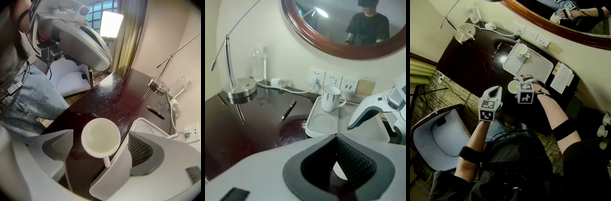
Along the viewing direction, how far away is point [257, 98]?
It's about 19.0 inches away.
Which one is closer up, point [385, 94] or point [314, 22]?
I'd say point [385, 94].
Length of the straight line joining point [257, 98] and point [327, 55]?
Straight line: 16.4 inches.
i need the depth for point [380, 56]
Its depth is about 12.7 inches.
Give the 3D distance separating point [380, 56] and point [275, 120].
Around 22.0 inches.
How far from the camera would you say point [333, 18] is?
Estimated at 13.1 inches.
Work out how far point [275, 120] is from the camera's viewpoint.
I'd estimate 14.7 inches.
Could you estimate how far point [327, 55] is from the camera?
I'd say 17.5 inches.
